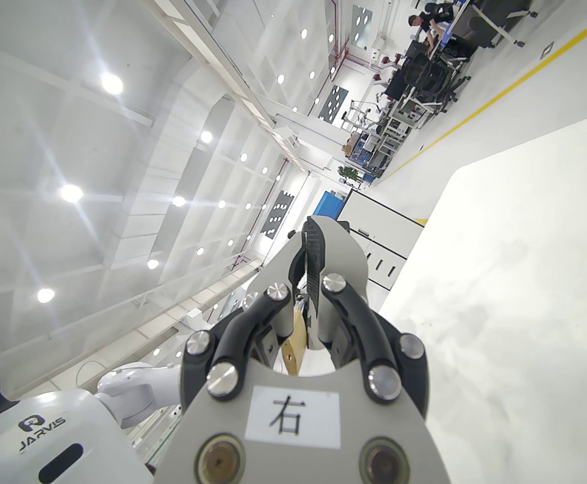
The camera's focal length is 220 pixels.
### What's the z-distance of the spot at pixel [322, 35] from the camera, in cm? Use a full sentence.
Seen from the camera, the spot at pixel [322, 35] lies at a depth of 534.1 centimeters.

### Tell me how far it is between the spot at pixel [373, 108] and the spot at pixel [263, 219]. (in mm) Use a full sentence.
In the real scene, the spot at pixel [373, 108] and the spot at pixel [263, 219] are separated by 4637 millimeters, point to point.

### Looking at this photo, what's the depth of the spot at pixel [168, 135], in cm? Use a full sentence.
From where the picture was taken, the spot at pixel [168, 135] is about 316.3 centimeters away.

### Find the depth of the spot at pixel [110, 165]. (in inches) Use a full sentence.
In this image, the depth of the spot at pixel [110, 165] is roughly 108.3 inches.

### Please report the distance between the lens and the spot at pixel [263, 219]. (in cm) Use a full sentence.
The spot at pixel [263, 219] lies at roughly 714.8 centimeters from the camera.

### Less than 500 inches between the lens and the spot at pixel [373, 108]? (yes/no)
Yes.

